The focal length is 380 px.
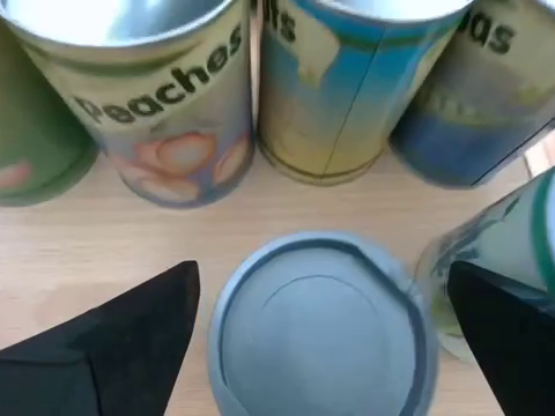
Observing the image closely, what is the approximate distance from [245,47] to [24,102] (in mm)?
77

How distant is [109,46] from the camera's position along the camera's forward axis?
0.280 feet

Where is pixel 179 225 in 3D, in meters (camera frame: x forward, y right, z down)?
(0.173, -0.044, 0.008)

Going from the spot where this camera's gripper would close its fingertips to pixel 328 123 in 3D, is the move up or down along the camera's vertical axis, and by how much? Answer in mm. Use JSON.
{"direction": "up", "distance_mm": 51}

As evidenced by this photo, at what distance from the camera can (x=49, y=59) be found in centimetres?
9.3

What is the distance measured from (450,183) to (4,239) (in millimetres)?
209

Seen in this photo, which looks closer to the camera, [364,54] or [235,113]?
[364,54]

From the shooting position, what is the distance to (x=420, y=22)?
95 mm

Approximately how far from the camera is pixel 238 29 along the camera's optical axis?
3.99 inches

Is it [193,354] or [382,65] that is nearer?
[382,65]

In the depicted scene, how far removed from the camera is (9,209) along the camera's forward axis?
0.173m

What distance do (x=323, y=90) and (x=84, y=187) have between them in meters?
0.122

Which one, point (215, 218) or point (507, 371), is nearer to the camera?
point (507, 371)

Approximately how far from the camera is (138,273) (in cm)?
16.5

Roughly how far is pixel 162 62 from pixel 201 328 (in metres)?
0.108

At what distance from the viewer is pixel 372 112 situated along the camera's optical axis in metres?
0.129

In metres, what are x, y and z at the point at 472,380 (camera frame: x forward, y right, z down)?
(0.153, 0.083, 0.073)

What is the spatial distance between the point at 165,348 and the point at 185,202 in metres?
0.091

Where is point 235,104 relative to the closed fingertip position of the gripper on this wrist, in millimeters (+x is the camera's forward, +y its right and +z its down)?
(18, -30, -54)

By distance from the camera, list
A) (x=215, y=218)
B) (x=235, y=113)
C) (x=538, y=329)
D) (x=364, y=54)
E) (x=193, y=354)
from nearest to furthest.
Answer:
1. (x=538, y=329)
2. (x=364, y=54)
3. (x=235, y=113)
4. (x=193, y=354)
5. (x=215, y=218)

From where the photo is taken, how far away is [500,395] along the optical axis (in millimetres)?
83

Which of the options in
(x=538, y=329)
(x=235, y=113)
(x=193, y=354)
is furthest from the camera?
(x=193, y=354)

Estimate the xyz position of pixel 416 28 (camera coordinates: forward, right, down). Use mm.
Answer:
(96, 37, -47)

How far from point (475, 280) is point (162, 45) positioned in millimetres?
94

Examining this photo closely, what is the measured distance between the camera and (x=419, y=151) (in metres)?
0.178

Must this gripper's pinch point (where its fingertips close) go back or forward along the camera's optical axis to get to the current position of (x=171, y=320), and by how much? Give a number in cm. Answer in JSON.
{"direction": "back", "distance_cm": 2.1}

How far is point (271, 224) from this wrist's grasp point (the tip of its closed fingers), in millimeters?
70
